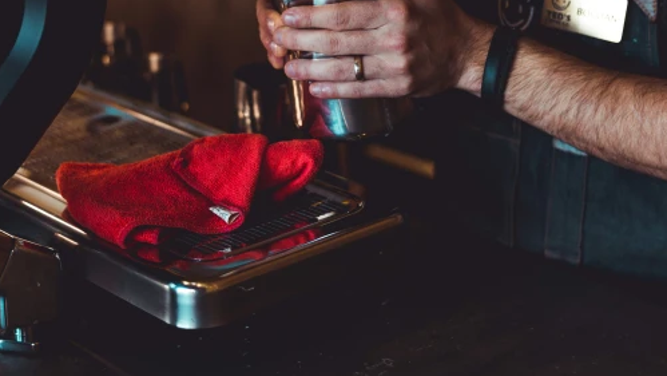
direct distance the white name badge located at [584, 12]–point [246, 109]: 0.33 metres
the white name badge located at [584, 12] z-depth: 1.60 metres
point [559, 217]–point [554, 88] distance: 0.20 metres
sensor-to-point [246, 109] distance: 1.55 metres
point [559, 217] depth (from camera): 1.64 metres
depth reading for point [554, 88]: 1.49 metres
